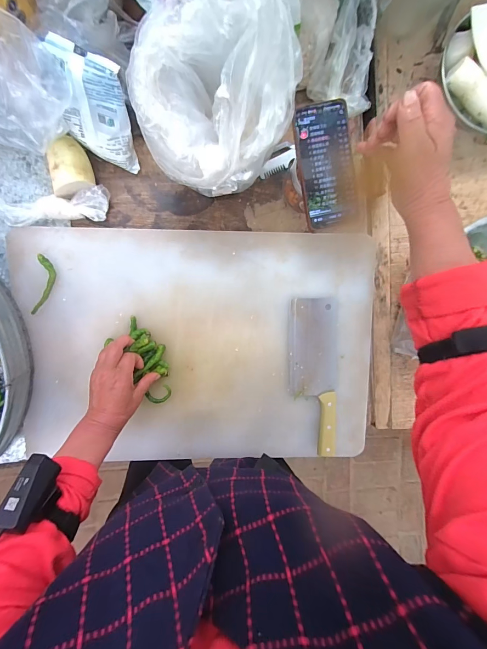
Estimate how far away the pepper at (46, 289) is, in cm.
49.2
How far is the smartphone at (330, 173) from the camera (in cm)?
42.6
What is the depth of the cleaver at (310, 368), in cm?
53.9
